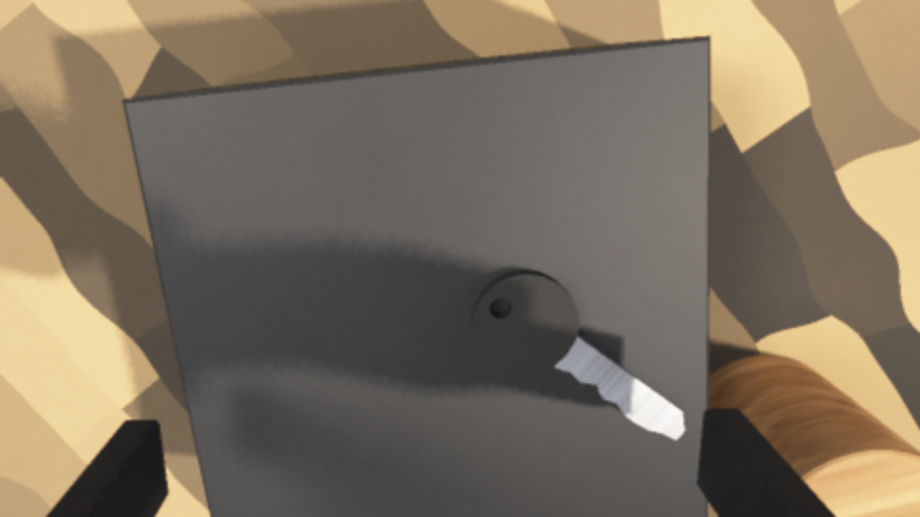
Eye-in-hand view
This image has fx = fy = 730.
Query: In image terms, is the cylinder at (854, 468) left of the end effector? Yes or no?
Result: no
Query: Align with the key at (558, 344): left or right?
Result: Right!
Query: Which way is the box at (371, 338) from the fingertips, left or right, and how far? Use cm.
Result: Something like 1.1cm left.
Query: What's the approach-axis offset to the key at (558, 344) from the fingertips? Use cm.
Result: 1.9cm.
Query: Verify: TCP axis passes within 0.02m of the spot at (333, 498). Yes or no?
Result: no
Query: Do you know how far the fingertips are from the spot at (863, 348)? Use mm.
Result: 158mm in a straight line.
